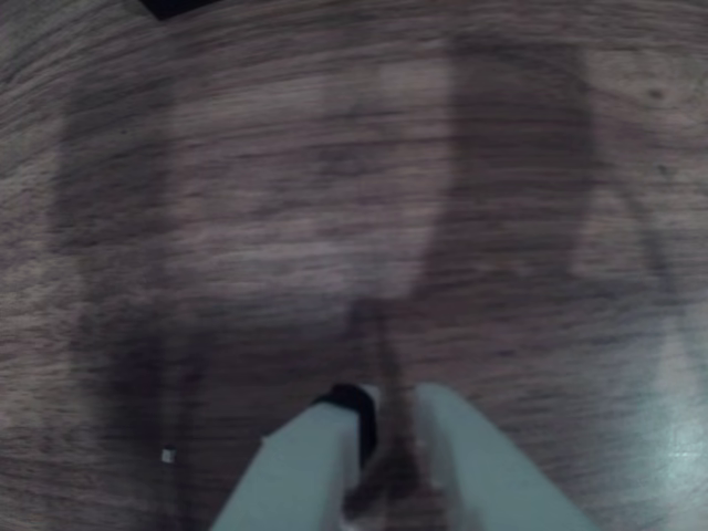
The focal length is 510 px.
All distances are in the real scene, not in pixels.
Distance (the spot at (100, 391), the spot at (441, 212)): 4.8 inches
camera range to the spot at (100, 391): 5.7 inches
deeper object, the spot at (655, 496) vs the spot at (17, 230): The spot at (17, 230)
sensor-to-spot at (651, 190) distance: 5.1 inches
